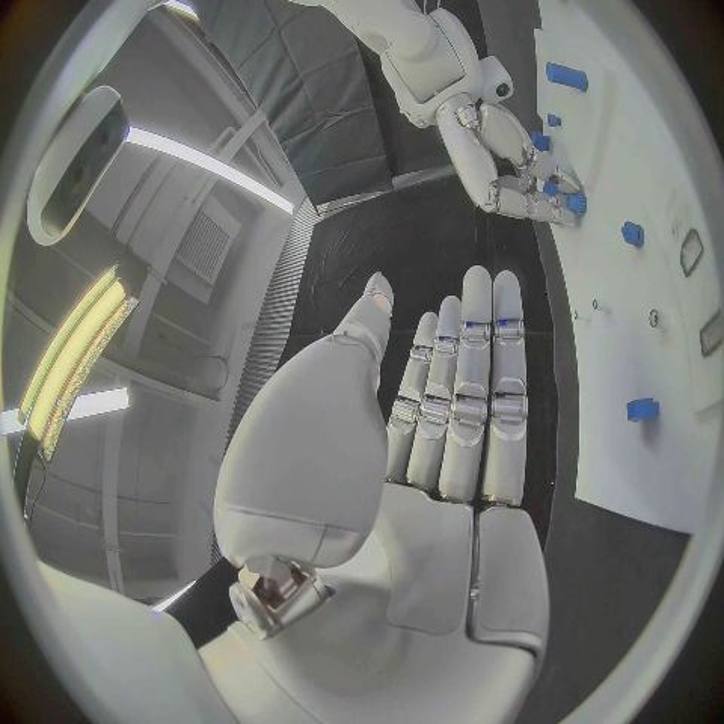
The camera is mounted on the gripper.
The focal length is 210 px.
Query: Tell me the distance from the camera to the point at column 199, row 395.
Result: 1.47 metres.
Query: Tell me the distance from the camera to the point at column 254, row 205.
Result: 2.00 metres.
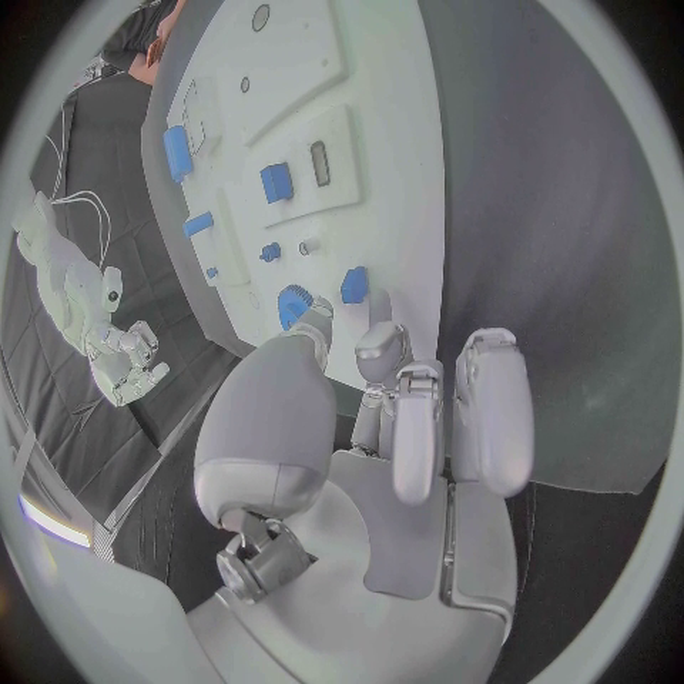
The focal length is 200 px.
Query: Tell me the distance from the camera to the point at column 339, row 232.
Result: 0.14 metres.
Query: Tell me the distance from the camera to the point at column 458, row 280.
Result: 0.12 metres.
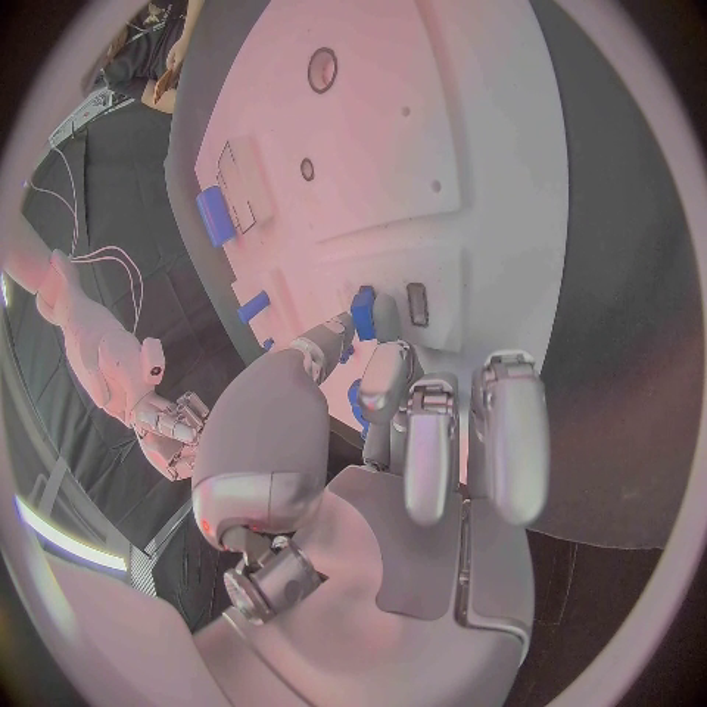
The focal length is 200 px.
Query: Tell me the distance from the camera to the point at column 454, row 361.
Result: 0.13 metres.
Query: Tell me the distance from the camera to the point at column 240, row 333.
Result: 0.48 metres.
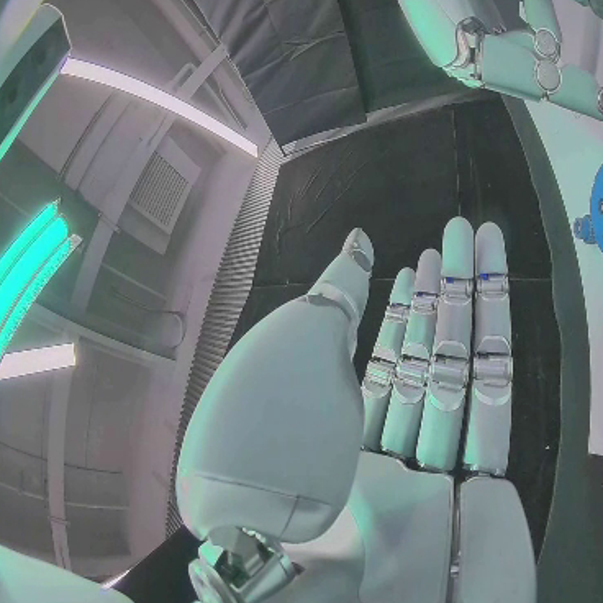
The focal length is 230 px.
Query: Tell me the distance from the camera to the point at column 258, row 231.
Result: 1.43 metres.
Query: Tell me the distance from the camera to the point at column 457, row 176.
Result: 0.68 metres.
